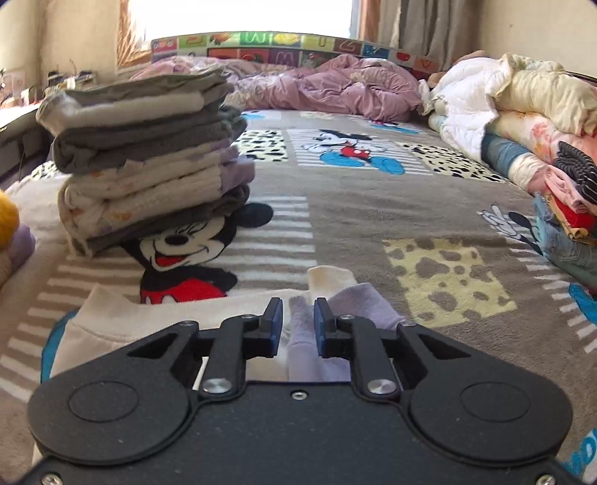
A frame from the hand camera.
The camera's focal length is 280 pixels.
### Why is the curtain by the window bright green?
The curtain by the window isn't bright green; it's grey.

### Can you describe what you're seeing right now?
My black gripper is over a bed with a grey cartoon-patterned cover, with a tall stack of folded fabric on the left, a pile of clothes and bedding on the right, and a rumpled pinkish duvet near the window at the back.

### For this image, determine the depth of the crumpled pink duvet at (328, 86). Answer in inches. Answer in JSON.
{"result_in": 45.9}

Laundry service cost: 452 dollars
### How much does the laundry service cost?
452 dollars

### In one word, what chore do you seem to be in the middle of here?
Folding

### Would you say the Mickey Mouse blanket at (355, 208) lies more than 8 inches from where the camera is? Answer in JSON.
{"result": true}

